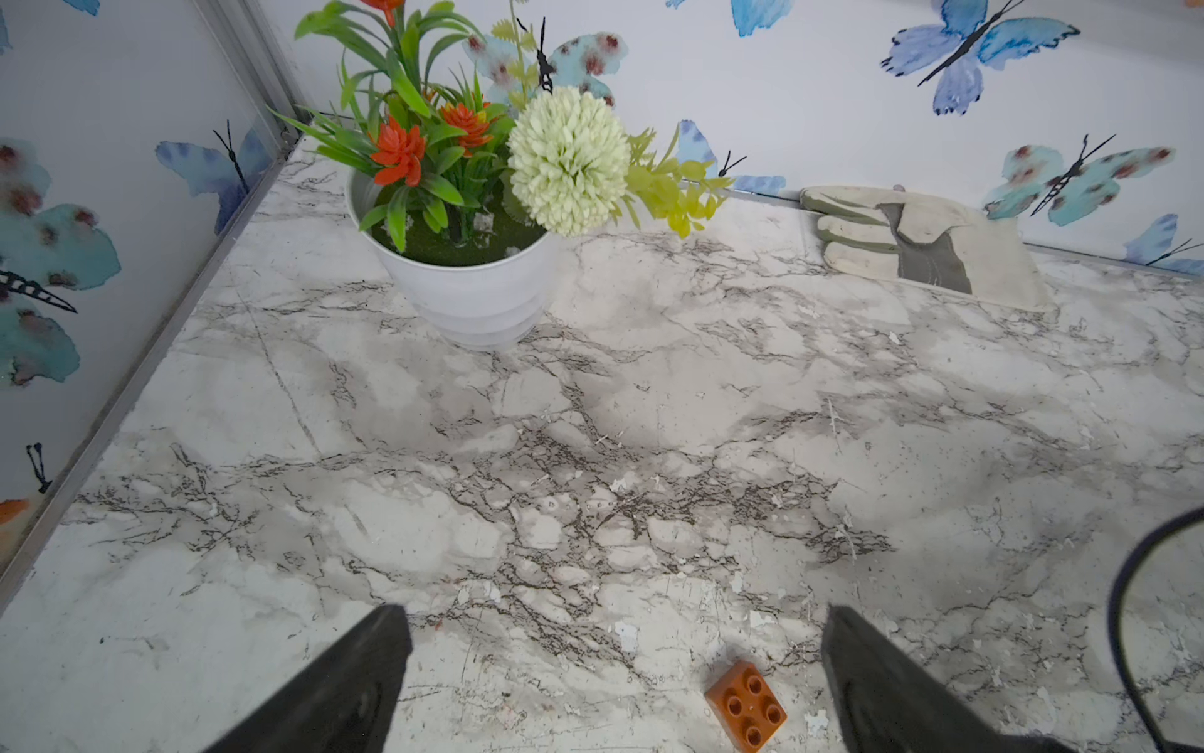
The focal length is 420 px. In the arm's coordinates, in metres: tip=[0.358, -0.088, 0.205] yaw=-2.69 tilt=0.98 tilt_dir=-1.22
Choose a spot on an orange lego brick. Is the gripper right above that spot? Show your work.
Orange lego brick: pixel (750, 715)
Going straight down, the gripper lands at: (562, 628)
Gap right in the image ≈ 0.107 m
Gap up in the image ≈ -0.041 m
Image right, in the arm's axes = (cos(yaw), sin(yaw)) = (cos(-2.69), sin(-2.69)) = (-0.900, -0.436)
Image up, in the arm's axes = (-sin(yaw), cos(yaw)) = (0.436, -0.900)
Move = gap right * image right + gap up * image up = 0.107 * (-0.900, -0.436) + (-0.041) * (0.436, -0.900) = (-0.114, -0.010) m
Target = tip + move = (0.358, -0.088) + (-0.114, -0.010) = (0.244, -0.098) m
Distance to move = sqrt((-0.114)^2 + (-0.010)^2) = 0.114 m
Lined up (within 0.02 m)? 0.114 >= 0.02, so no
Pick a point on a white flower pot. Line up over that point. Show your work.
White flower pot: pixel (483, 304)
Going straight down, the gripper lands at: (562, 628)
Gap right in the image ≈ -0.060 m
Gap up in the image ≈ 0.165 m
Image right, in the arm's axes = (cos(yaw), sin(yaw)) = (cos(-2.69), sin(-2.69)) = (-0.900, -0.436)
Image up, in the arm's axes = (-sin(yaw), cos(yaw)) = (0.436, -0.900)
Move = gap right * image right + gap up * image up = -0.060 * (-0.900, -0.436) + 0.165 * (0.436, -0.900) = (0.126, -0.122) m
Target = tip + move = (0.358, -0.088) + (0.126, -0.122) = (0.484, -0.210) m
Distance to move = sqrt(0.126^2 + (-0.122)^2) = 0.175 m
Already lined up (within 0.02 m)? 0.175 >= 0.02, so no
